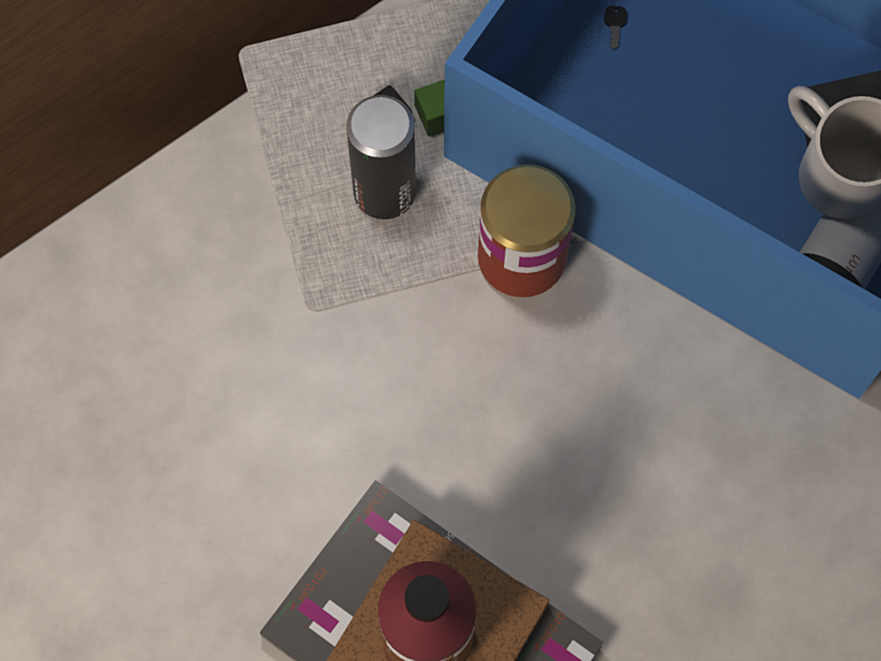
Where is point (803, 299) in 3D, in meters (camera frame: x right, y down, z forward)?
(0.275, -0.024, 1.362)

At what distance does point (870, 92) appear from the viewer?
1501 millimetres

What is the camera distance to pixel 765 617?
4.619 ft

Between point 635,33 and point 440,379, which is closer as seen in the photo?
point 440,379

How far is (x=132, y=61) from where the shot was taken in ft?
7.018

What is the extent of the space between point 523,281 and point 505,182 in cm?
8.9

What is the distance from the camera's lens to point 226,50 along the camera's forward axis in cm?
226.9

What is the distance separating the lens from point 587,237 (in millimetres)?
1503

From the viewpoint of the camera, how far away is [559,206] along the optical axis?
1400 mm

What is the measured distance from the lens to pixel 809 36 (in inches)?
61.77

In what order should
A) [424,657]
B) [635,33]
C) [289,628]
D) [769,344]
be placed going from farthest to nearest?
[635,33] → [769,344] → [289,628] → [424,657]

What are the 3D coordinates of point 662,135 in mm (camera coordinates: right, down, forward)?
(189, -166, 1538)

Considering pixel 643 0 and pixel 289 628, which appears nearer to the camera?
pixel 289 628

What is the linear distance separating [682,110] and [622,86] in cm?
5.6

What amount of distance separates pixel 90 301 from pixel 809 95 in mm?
604

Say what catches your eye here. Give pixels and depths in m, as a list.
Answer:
- bottle (427,614): 1.208 m
- key (615,23): 1.569 m

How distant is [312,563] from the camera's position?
140.2 cm

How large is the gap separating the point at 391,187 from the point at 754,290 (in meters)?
0.300
